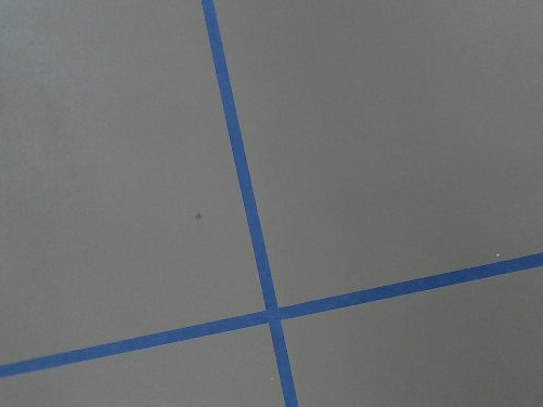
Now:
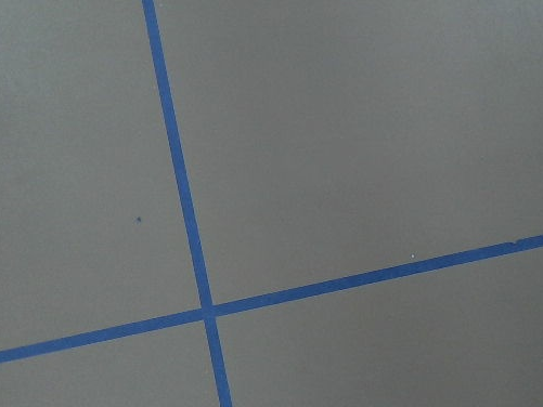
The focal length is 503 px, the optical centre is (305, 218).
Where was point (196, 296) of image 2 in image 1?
[260, 297]
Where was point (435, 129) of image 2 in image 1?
[522, 112]
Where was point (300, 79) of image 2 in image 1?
[370, 61]
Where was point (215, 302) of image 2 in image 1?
[280, 304]
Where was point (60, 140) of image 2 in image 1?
[115, 133]
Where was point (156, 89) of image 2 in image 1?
[214, 76]
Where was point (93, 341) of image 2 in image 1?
[154, 344]
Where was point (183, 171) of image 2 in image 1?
[245, 164]
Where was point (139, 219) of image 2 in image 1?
[199, 215]
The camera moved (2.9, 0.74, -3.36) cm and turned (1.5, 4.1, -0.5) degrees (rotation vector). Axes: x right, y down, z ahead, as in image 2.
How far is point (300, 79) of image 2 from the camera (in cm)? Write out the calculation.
Match in image 1: (370, 61)
Lens distortion: small
Corrected for the turn = (370, 61) rotated by (-1.5, -4.1, 0.5) degrees = (335, 77)
Disparity in x = 335 - 300 = 35 px
Pixels from centre = 335 - 305 = 30 px
Depth = (focal length · move right - pixels from centre · move ahead) / disparity = (503 · 2.9 - 30 · (-3.36)) / 35 = (1458.7 - (-100.8)) / 35 = 1559.5 / 35 = 44.6 cm
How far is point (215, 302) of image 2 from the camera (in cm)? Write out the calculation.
Match in image 1: (280, 304)
Lens distortion: small
Corrected for the turn = (280, 304) rotated by (-1.5, -4.1, 0.5) degrees = (243, 318)
Disparity in x = 243 - 215 = 28 px
Pixels from centre = 243 - 305 = -62 px
Depth = (focal length · move right - pixels from centre · move ahead) / disparity = (503 · 2.9 - (-62) · (-3.36)) / 28 = (1458.7 - 208.32) / 28 = 1250.38 / 28 = 44.7 cm
